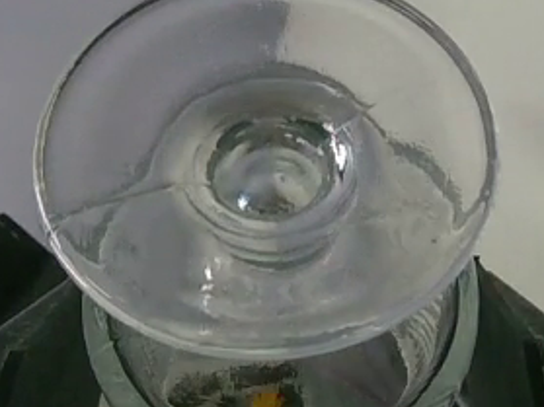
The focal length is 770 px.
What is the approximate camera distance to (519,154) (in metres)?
0.402

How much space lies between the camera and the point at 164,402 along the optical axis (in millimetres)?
117

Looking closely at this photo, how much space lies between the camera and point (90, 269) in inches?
3.90

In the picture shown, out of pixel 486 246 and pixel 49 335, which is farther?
pixel 486 246

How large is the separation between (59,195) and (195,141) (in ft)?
0.063

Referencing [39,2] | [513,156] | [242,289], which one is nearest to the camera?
[242,289]

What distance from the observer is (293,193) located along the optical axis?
10.4cm

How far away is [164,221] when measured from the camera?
0.102m

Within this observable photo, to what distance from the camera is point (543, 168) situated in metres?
0.383

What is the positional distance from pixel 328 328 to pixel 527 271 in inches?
14.01

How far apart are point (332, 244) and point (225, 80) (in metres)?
0.028

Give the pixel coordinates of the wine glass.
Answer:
[266,176]

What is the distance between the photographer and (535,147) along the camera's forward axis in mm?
384

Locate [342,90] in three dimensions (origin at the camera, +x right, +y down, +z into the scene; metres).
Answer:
(0.010, -0.016, 0.108)

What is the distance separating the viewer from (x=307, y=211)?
0.103 metres

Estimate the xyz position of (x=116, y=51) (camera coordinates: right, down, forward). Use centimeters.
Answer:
(-2.2, -2.1, 10.7)

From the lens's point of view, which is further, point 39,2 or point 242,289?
point 39,2
